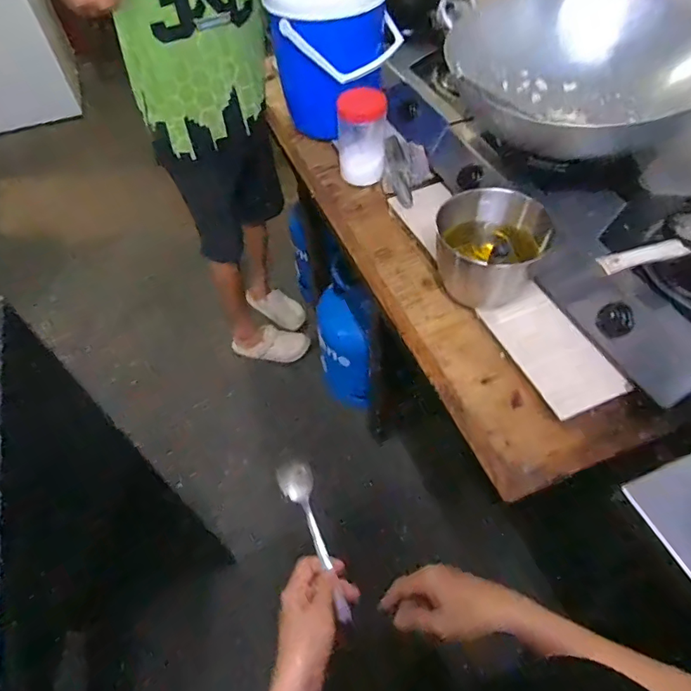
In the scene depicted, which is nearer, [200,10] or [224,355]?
[200,10]

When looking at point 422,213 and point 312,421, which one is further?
point 312,421

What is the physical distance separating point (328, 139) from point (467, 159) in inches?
13.36

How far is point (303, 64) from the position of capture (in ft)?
3.504

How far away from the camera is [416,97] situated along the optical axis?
115.7 centimetres

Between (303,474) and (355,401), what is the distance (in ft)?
3.185

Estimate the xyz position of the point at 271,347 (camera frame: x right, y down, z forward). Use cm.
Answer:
(-27.2, 0.8, 175.6)

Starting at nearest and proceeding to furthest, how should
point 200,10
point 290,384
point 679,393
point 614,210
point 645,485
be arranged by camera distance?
point 645,485
point 679,393
point 614,210
point 200,10
point 290,384

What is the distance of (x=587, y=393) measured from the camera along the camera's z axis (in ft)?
2.447

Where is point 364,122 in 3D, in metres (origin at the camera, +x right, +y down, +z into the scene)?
(0.040, -0.481, 1.039)

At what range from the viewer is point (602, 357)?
789 millimetres

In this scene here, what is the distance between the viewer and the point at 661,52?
2.955 ft

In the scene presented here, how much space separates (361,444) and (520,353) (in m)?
1.090

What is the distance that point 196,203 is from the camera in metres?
1.303

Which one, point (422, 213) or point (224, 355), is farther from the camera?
point (224, 355)

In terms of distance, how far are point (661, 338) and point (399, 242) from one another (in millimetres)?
500

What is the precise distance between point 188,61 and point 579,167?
2.866 feet

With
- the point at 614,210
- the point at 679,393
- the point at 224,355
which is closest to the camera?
the point at 679,393

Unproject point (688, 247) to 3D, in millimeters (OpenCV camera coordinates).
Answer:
(518, -148, 727)

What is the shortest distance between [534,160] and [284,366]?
1.128m

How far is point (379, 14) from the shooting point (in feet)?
3.594

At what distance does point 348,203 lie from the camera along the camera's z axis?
1097mm

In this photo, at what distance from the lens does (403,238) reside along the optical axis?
3.309 ft
